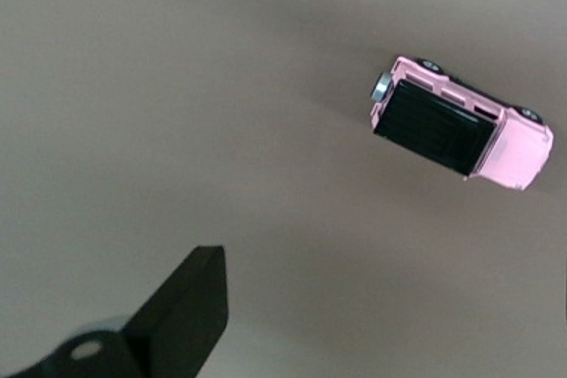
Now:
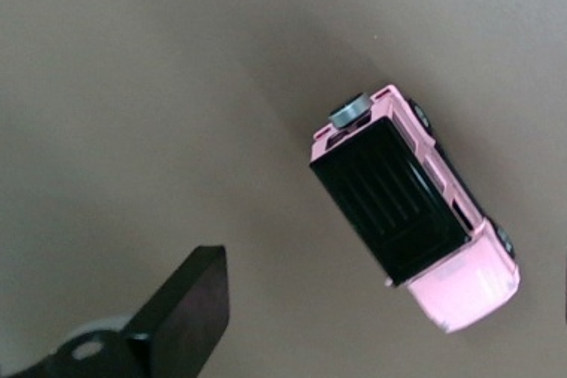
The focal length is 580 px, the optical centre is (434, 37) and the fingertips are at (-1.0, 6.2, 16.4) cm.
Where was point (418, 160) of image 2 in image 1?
[437, 94]
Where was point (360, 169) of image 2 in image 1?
[403, 118]
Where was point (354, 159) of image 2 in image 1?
[394, 114]
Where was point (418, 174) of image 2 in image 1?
[441, 102]
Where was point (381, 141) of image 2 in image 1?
[406, 95]
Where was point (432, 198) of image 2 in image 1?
[458, 112]
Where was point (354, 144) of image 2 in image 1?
[391, 106]
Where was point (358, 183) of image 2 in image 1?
[407, 127]
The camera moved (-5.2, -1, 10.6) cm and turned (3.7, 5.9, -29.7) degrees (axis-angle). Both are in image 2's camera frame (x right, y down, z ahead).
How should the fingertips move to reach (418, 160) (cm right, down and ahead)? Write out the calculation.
Match in image 1: (437, 94)
Lens distortion: small
Without the rotation = (437, 94) rotated by (-3.7, -5.9, 29.7) degrees = (341, 110)
Disparity in x = 341 - 418 = -77 px
Pixels from centre = 341 - 434 = -93 px
Depth = (focal length · move right - pixels from centre · move ahead) / disparity = (580 · (-5.2) - (-93) · 10.6) / (-77) = (-3016 - (-985.8)) / (-77) = -2030.2 / (-77) = 26.4 cm
Right of the camera = (x - centre x) · depth / focal length = (418 - 434) · 26.4 / 580 = -0.7 cm
Down from the camera = (y - centre y) · depth / focal length = (160 - 37) · 26.4 / 580 = 5.6 cm
From the fingertips = (right, down, depth) - fingertips = (-0.7, 5.6, 26.4) - (-1.0, 6.2, 16.4) = (0.3, -0.6, 10.0) cm
Would the fingertips close on that exact spot? no
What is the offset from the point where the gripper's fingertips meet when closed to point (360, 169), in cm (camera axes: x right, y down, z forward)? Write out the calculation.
Match in image 1: (403, 118)
Lens distortion: small
Without the rotation = (403, 118) rotated by (-3.7, -5.9, 29.7) degrees = (298, 114)
Disparity in x = 298 - 360 = -62 px
Pixels from centre = 298 - 434 = -136 px
Depth = (focal length · move right - pixels from centre · move ahead) / disparity = (580 · (-5.2) - (-136) · 10.6) / (-62) = (-3016 - (-1441.6)) / (-62) = -1574.4 / (-62) = 25.4 cm
Right of the camera = (x - centre x) · depth / focal length = (360 - 434) · 25.4 / 580 = -3.2 cm
Down from the camera = (y - centre y) · depth / focal length = (169 - 37) · 25.4 / 580 = 5.8 cm
From the fingertips = (right, down, depth) - fingertips = (-3.2, 5.8, 25.4) - (-1.0, 6.2, 16.4) = (-2.2, -0.4, 9.0) cm
Would the fingertips close on that exact spot? no
